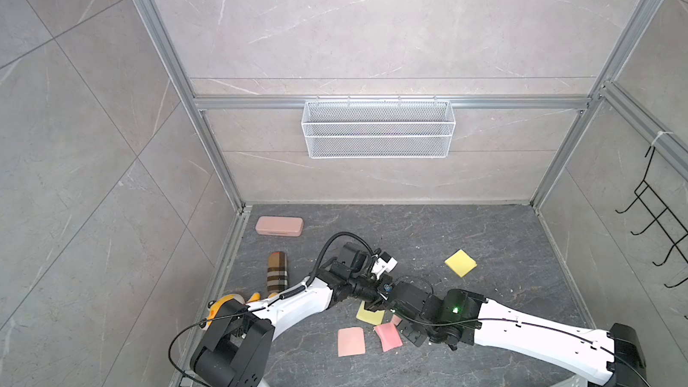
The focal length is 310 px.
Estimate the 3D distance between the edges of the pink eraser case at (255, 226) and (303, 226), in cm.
17.8
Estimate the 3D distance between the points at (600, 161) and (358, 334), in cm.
89.8
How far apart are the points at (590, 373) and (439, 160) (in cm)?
83.2
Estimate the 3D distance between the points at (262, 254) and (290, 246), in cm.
9.8
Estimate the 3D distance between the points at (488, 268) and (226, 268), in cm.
88.9
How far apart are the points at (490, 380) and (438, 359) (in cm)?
14.0
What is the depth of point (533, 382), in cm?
82.1
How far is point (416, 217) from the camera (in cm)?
119.1
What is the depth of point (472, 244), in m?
1.114
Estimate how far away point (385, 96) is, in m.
0.930
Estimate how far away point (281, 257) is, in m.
1.035
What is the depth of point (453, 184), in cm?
120.7
